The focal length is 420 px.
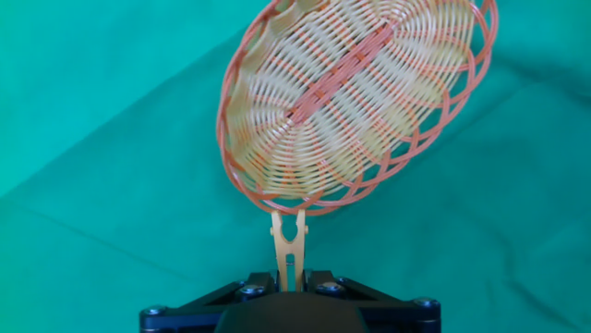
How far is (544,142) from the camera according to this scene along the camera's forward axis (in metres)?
0.395

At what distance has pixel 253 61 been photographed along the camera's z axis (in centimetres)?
26.1

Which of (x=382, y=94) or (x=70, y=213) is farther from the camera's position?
(x=382, y=94)

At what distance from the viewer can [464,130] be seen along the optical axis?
1.174 feet

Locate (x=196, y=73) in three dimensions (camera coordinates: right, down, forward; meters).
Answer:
(-0.066, -0.058, 0.271)

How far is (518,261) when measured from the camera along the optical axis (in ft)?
1.437

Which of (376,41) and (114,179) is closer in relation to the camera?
(114,179)

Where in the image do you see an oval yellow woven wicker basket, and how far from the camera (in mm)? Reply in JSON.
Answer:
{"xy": [355, 92], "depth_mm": 305}

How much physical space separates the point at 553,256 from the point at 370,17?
0.347 m

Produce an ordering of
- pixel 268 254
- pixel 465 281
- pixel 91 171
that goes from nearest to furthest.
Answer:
pixel 91 171, pixel 268 254, pixel 465 281

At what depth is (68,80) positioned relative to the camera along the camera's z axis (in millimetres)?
249

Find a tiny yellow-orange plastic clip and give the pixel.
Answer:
[287, 245]

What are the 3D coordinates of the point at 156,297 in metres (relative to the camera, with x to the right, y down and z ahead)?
(-0.106, 0.100, 0.311)

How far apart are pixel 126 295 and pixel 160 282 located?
2.5 cm

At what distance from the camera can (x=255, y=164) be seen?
0.924 ft

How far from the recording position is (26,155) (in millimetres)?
253

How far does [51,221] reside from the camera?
0.886ft

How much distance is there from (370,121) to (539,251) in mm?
270

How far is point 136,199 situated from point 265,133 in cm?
9.8
